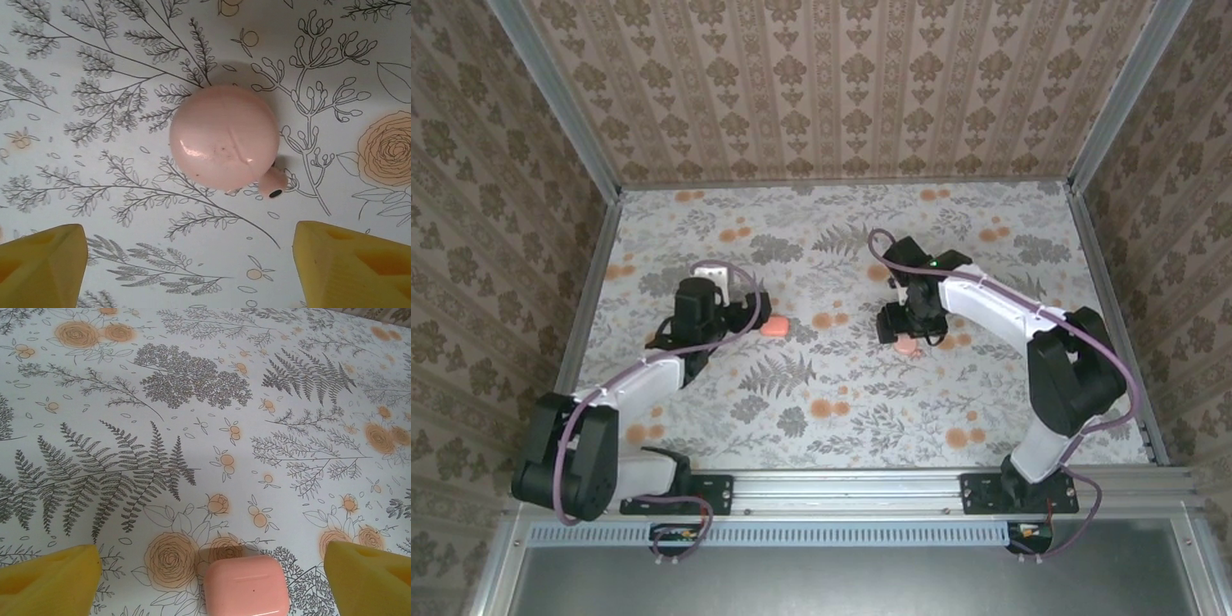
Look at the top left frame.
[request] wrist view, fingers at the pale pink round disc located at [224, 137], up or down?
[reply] Up.
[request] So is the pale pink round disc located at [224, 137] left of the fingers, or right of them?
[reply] Right.
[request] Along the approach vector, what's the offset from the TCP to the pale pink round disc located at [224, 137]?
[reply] 4.5 cm.
